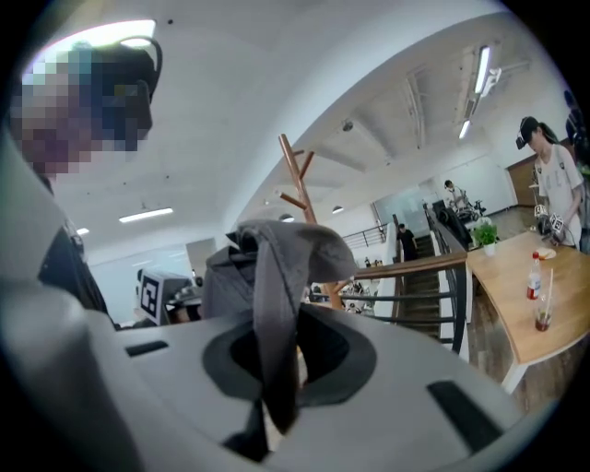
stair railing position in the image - <416, 268>
